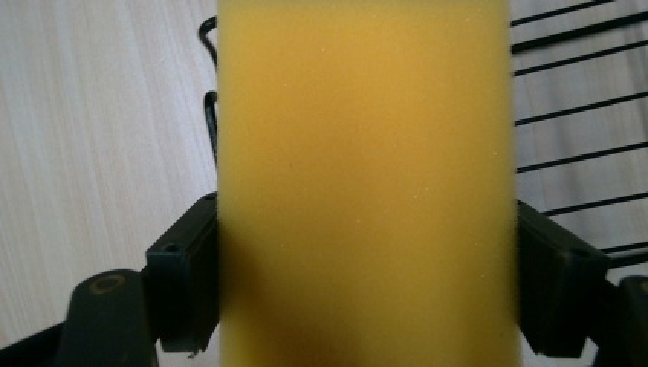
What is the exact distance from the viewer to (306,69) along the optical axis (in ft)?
0.218

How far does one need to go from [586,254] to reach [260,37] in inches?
3.02

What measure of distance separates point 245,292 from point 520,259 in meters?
0.063

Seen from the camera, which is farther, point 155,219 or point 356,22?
point 155,219

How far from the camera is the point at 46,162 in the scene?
18.2 cm

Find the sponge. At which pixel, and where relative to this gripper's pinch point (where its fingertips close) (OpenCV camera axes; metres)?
(367,184), offset (0.000, -0.006, -0.045)

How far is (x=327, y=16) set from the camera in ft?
0.215

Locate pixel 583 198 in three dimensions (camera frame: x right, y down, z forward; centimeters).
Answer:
(11.8, 0.7, 15.0)

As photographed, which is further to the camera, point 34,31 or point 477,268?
point 34,31

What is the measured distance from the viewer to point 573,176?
0.151m

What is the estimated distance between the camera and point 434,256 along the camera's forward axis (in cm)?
6.8

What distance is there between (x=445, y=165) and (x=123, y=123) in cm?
17.4

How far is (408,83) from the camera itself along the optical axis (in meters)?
0.066

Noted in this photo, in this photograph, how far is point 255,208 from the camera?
70 mm

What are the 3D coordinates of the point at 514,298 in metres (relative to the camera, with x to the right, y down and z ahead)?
(0.043, 0.026, 0.075)

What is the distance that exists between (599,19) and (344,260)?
170mm

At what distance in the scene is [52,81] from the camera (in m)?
0.181

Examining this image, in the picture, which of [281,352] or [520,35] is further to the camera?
[520,35]
